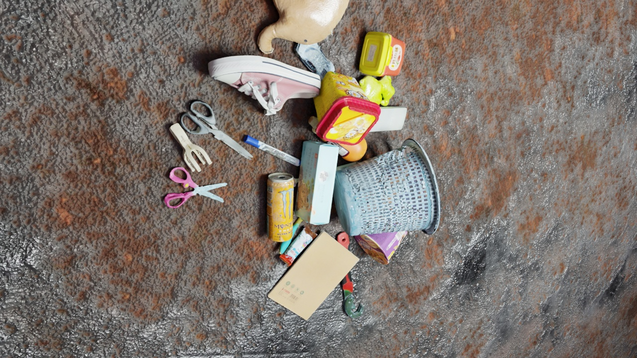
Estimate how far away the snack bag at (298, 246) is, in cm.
107.8
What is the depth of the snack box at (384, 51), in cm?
100.7
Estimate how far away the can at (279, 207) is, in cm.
100.4
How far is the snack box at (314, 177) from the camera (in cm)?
99.4
